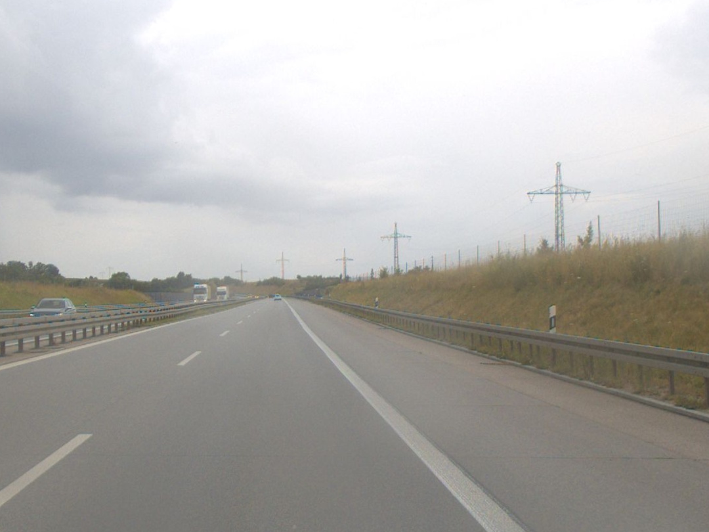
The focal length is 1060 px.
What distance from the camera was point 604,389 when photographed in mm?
18321

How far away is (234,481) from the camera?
879 cm

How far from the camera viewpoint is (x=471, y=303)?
44.8 metres

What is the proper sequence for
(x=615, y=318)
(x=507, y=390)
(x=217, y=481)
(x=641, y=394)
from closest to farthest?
(x=217, y=481) < (x=641, y=394) < (x=507, y=390) < (x=615, y=318)

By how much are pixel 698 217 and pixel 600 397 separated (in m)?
10.6

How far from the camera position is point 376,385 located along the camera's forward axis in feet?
60.4

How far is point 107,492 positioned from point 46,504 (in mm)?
685

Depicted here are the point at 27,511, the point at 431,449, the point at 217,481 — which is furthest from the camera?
the point at 431,449

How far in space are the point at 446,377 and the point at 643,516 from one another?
1267 cm

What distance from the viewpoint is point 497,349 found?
1106 inches

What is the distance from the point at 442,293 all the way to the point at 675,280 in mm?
31991

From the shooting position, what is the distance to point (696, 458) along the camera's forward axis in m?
10.4

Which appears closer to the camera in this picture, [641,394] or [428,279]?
[641,394]

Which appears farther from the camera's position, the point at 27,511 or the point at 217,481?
the point at 217,481

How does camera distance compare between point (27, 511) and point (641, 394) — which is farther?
point (641, 394)

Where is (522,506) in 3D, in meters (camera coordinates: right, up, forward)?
(1.23, -1.68, 7.82)

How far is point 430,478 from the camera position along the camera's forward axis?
9.11m

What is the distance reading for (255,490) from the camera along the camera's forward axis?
27.3 feet

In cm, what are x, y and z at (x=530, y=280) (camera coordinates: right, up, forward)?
(634, -51, 3883)

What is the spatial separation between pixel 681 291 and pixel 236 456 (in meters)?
15.6

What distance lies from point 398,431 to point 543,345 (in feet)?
45.2

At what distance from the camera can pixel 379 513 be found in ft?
24.8

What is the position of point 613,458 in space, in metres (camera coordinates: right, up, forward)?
(2.50, -1.78, 10.37)
